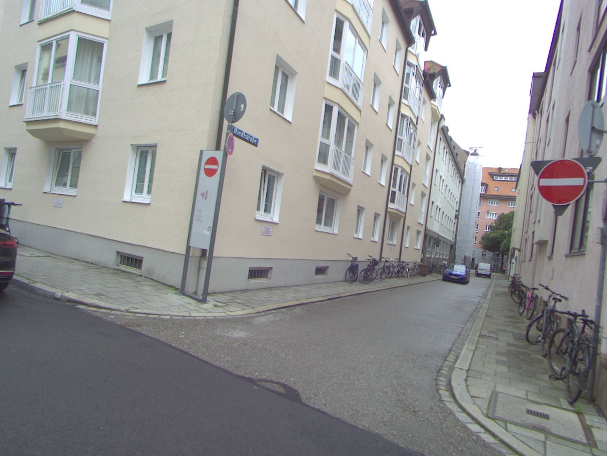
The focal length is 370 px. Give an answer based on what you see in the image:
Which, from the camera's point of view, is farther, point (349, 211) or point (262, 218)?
point (349, 211)

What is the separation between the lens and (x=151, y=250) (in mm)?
8654

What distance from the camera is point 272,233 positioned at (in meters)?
10.3

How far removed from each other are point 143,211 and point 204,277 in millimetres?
2431

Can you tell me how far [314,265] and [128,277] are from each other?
19.9 ft

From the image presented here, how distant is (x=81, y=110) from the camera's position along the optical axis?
10.6m

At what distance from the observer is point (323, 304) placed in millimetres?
9173

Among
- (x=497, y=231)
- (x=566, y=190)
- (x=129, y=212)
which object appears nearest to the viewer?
(x=566, y=190)

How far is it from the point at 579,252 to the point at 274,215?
283 inches

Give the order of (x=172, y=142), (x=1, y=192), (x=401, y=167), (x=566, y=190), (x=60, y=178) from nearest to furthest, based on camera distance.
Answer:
(x=566, y=190), (x=172, y=142), (x=60, y=178), (x=1, y=192), (x=401, y=167)

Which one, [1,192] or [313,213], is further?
[1,192]

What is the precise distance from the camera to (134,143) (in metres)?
9.36

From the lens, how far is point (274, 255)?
34.6 ft

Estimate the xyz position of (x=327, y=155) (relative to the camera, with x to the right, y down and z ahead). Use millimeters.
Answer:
(869, -2432, 13243)

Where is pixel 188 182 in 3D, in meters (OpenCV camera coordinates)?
(-2.41, -0.92, 8.01)

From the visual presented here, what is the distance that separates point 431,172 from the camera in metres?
29.6

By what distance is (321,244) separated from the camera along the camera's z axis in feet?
43.2

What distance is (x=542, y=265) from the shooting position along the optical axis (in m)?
12.5

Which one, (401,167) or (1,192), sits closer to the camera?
(1,192)

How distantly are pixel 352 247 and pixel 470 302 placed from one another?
540 cm

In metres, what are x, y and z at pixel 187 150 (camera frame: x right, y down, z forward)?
(-2.50, -1.60, 8.23)

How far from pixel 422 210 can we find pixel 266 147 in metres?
21.7

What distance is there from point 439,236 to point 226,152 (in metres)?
29.6
